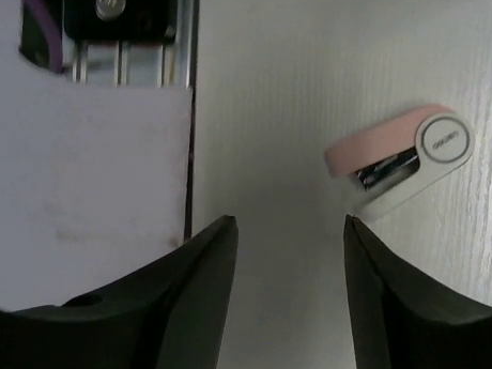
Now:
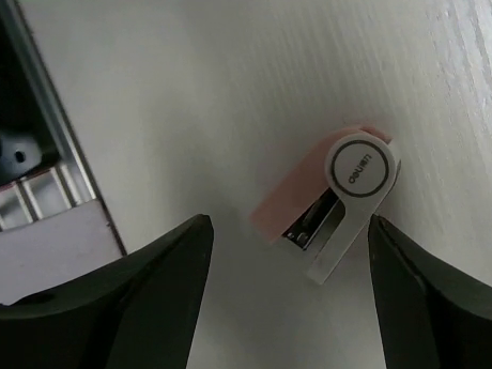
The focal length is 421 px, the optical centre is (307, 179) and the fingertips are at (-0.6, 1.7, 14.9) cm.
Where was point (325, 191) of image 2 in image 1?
[409, 148]
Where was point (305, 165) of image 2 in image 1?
[401, 122]
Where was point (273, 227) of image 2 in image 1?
[345, 164]
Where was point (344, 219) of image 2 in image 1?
[415, 175]
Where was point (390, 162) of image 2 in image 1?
[471, 144]
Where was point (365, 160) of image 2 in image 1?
[452, 135]
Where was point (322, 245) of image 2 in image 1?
[386, 189]
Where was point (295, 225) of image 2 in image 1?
[368, 168]
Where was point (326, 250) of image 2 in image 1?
[389, 194]
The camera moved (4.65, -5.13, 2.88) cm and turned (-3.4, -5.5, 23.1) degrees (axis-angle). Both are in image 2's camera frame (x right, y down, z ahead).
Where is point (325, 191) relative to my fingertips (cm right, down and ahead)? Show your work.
In image 1: (409, 148)
Lens distortion: small
Corrected for the turn = (409, 148) rotated by (3.4, 5.5, -23.1) degrees = (427, 75)
Disparity in y = 75 − 191 = -116 px
Pixels from centre = 75 − 179 = -104 px
Depth = (focal length × move down − pixels from centre × move ahead) ÷ disparity = (421 × (-5.13) − (-104) × 2.88) ÷ (-116) = (-2159.73 − (-299.52)) ÷ (-116) = -1860.21 ÷ (-116) = 16.0 cm
Right of the camera = (x − centre x) × depth ÷ focal length = (325 − 307) × 16.0 ÷ 421 = 0.7 cm
Down from the camera = (y − centre y) × depth ÷ focal length = (191 − 179) × 16.0 ÷ 421 = 0.5 cm
From the fingertips = (right, down, depth) − fingertips = (0.7, 0.5, 16.0) − (-0.6, 1.7, 14.9) = (1.3, -1.2, 1.1) cm
Between the fingers? no
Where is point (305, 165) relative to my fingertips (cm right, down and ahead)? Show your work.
In image 1: (401, 122)
Lens distortion: small
Corrected for the turn = (401, 122) rotated by (3.4, 5.5, -23.1) degrees = (408, 53)
Disparity in y = 53 − 165 = -112 px
Pixels from centre = 53 − 179 = -126 px
Depth = (focal length × move down − pixels from centre × move ahead) ÷ disparity = (421 × (-5.13) − (-126) × 2.88) ÷ (-112) = (-2159.73 − (-362.88)) ÷ (-112) = -1796.85 ÷ (-112) = 16.0 cm
Right of the camera = (x − centre x) × depth ÷ focal length = (305 − 307) × 16.0 ÷ 421 = -0.1 cm
Down from the camera = (y − centre y) × depth ÷ focal length = (165 − 179) × 16.0 ÷ 421 = -0.5 cm
From the fingertips = (right, down, depth) − fingertips = (-0.1, -0.5, 16.0) − (-0.6, 1.7, 14.9) = (0.5, -2.2, 1.1) cm
Between the fingers? no
